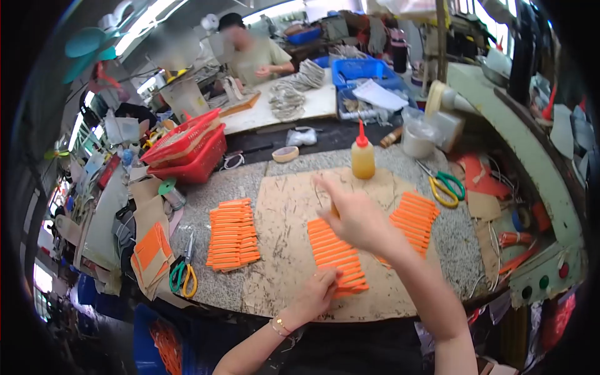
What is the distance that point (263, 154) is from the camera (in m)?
0.744

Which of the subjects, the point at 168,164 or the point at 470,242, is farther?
the point at 168,164

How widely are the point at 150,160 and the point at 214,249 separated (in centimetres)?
52.3

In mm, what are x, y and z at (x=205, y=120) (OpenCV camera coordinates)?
(-371, -264, 615)

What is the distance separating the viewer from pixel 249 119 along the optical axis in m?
0.790

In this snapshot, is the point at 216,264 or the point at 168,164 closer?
the point at 216,264

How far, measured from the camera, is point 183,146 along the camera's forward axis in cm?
55.7

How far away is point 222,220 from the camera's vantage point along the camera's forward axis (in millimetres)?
517

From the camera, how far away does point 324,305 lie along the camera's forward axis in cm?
31.8

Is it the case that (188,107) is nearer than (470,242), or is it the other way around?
(470,242)

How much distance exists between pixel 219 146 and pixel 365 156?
575mm

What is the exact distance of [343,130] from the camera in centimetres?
68.6

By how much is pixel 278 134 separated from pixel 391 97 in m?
0.500

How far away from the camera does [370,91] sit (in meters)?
0.702

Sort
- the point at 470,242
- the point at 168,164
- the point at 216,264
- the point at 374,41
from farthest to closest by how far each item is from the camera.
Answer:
the point at 374,41
the point at 168,164
the point at 216,264
the point at 470,242

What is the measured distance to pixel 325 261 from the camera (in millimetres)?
415

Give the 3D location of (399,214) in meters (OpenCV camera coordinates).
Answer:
(0.228, 0.055, 0.420)

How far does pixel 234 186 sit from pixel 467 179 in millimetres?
752

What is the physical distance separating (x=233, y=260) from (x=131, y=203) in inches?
26.37

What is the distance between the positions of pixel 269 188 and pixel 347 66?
120.0cm

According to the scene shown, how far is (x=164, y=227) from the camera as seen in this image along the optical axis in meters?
0.594

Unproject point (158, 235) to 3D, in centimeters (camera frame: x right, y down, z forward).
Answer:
(-54.8, 16.4, 55.3)

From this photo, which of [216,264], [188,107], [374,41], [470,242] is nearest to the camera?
[470,242]
